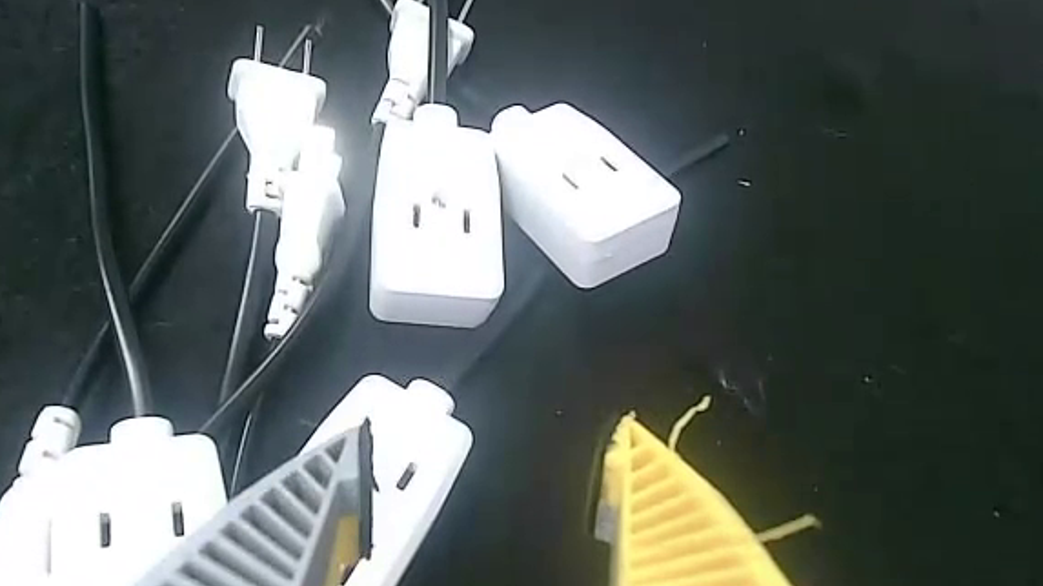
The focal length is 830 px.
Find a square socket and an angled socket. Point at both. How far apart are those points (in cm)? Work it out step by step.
Square socket: pixel (434, 228), depth ≈ 19.7 cm
Angled socket: pixel (588, 190), depth ≈ 20.7 cm
Difference across the image ≈ 4.0 cm
Depth difference = 20.7 - 19.7 = 1.0 cm
Straight-line distance = √(difference across the image² + depth difference²) = √(4.0² + 1.0²) = 4.1 cm
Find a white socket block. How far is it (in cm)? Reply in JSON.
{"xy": [412, 483], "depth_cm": 16.5}
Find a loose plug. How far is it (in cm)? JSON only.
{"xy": [284, 101], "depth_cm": 21.3}
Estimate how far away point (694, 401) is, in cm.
21.0
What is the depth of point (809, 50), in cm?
29.1
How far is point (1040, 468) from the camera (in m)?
0.22
